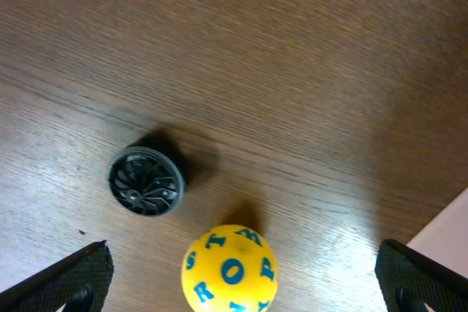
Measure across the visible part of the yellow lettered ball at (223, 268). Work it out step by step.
True size ≈ 6.0 cm
Endpoints: (182, 268), (276, 268)
Apparent size = 276 − 182 = 94 px
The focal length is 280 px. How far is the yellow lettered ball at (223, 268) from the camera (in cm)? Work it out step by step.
Depth = focal length × true size / apparent size = 280 × 6.0 / 94 = 17.9 cm
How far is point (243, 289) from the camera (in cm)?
16.4
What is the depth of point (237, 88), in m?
0.174
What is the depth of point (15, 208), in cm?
23.7
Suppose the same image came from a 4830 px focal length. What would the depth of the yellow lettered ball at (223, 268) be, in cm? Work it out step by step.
Depth = focal length × true size / apparent size = 4830 × 6.0 / 94 = 308.3 cm
